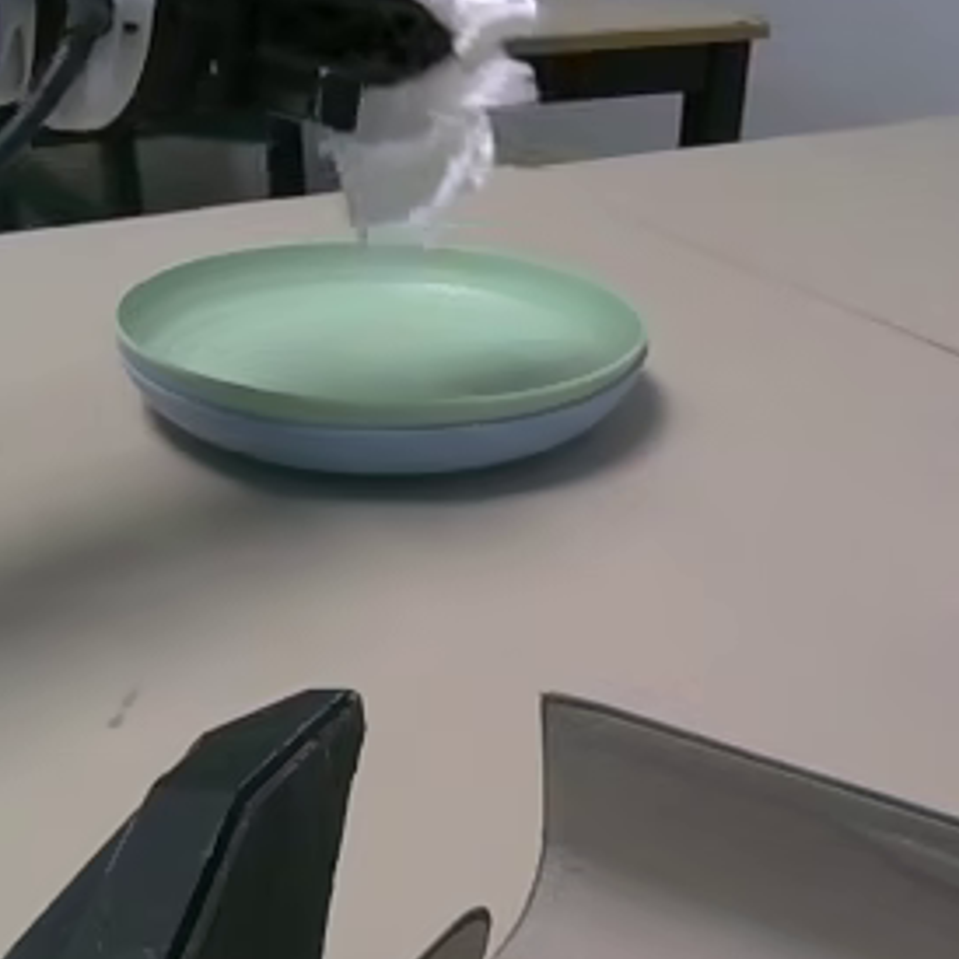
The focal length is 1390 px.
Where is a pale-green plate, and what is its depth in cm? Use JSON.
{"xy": [323, 337], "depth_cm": 52.5}
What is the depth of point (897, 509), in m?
0.454
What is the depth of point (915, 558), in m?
0.424
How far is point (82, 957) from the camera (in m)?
0.086
